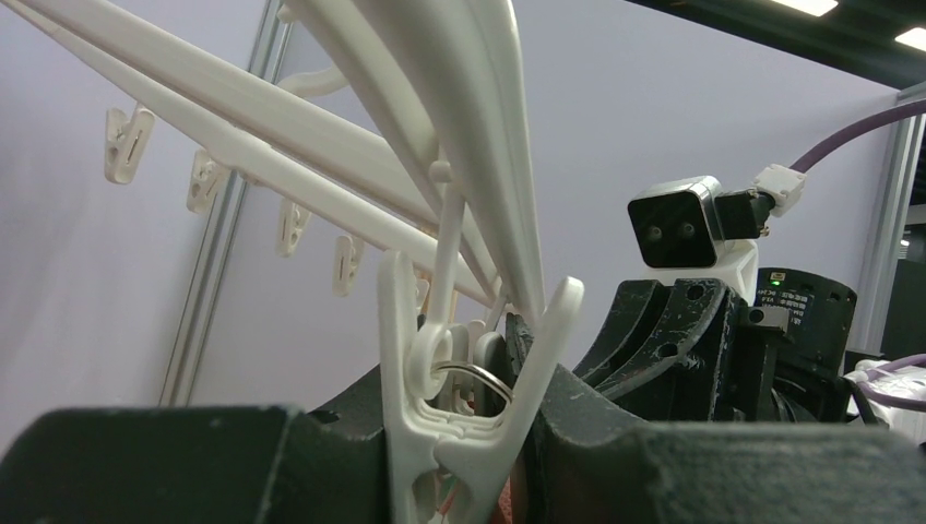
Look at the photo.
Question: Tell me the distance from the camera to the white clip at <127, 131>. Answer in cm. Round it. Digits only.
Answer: 25

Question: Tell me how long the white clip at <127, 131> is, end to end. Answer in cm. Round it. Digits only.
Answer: 4

